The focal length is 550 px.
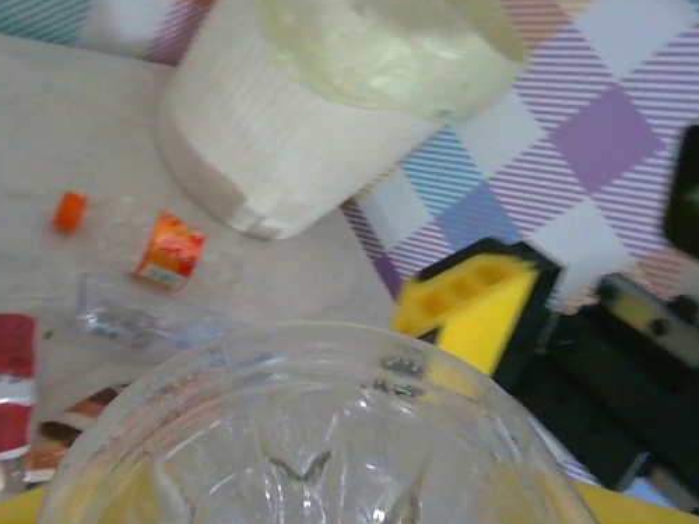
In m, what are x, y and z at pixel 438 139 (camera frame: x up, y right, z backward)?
(0.161, 0.116, -0.740)

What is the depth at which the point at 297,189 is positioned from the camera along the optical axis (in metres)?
0.528

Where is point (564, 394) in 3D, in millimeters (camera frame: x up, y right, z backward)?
(-49, 78, -203)

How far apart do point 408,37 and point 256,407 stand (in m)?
0.385

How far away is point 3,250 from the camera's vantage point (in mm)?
383

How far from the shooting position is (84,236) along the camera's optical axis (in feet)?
1.442

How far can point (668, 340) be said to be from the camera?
18.0 centimetres

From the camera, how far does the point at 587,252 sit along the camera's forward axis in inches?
25.74

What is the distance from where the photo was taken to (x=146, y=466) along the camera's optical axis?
0.062 meters

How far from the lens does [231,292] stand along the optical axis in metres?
0.523

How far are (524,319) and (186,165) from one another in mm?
421

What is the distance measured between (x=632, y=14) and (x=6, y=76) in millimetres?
623

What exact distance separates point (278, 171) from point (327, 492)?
1.513 ft

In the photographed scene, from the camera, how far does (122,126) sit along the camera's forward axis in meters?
0.540

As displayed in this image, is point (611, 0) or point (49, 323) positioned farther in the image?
point (611, 0)

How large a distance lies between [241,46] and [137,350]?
0.842 ft

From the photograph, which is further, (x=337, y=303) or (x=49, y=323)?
(x=337, y=303)

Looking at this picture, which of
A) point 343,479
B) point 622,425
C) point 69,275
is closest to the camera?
point 343,479

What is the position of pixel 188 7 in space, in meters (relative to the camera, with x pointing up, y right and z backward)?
(0.281, -0.179, -0.606)

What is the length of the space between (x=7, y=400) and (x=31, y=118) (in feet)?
1.018

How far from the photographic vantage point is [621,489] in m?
0.190

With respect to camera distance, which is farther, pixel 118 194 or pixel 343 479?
pixel 118 194

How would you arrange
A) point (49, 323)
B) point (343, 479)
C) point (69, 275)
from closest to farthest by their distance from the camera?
point (343, 479)
point (49, 323)
point (69, 275)
